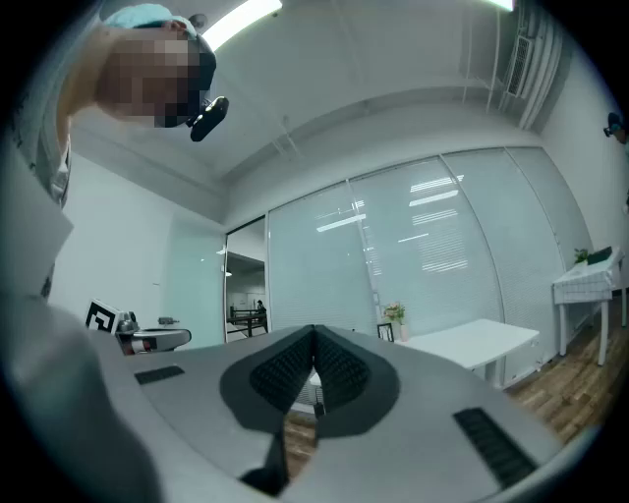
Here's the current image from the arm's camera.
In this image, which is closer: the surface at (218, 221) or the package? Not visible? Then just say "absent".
absent
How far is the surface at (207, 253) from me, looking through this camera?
about 5.9 ft
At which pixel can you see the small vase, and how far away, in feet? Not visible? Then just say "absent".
(402, 332), 2.9 ft
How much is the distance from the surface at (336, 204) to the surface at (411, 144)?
about 3.7 ft
